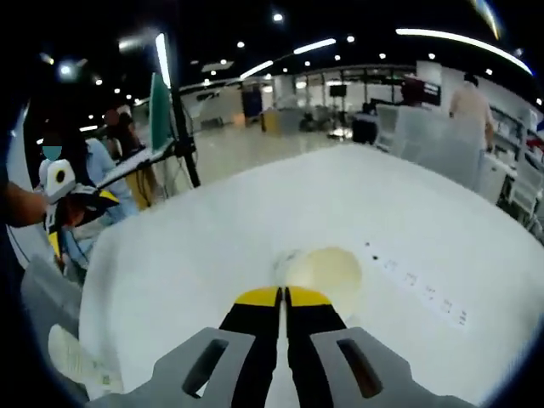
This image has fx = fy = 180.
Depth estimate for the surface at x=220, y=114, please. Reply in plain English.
The surface at x=220, y=114 sits 5.357 m from the camera.
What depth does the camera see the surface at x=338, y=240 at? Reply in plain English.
The surface at x=338, y=240 has a depth from the camera of 0.308 m.
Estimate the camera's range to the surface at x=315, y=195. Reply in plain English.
From the lens, the surface at x=315, y=195 is about 0.450 m away.
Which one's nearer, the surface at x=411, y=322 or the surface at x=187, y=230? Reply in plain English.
Comparing the surface at x=411, y=322 with the surface at x=187, y=230, the nearer to the camera is the surface at x=411, y=322.
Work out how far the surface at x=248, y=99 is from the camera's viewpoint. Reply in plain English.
From where the picture was taken, the surface at x=248, y=99 is about 5.142 m away.
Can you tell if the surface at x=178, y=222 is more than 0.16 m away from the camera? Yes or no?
yes
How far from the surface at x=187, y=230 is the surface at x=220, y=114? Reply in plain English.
Straight-line distance, the surface at x=220, y=114 to the surface at x=187, y=230: 6.232 m.
